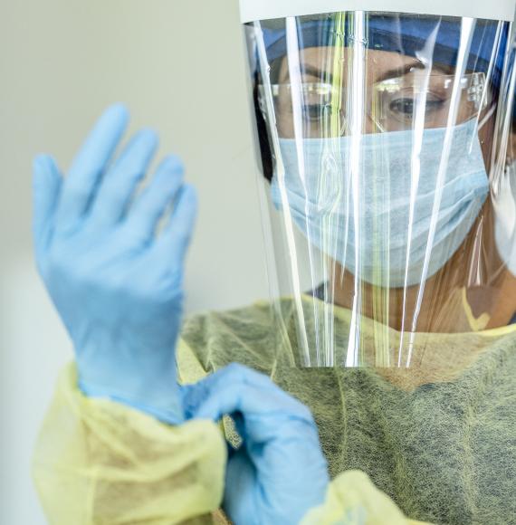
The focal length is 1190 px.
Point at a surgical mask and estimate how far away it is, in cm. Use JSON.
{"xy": [386, 199], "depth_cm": 89.6}
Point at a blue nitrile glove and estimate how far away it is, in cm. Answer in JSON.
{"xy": [118, 262], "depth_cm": 70.1}
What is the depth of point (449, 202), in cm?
91.4
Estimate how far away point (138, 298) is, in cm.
69.5
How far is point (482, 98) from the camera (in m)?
0.93
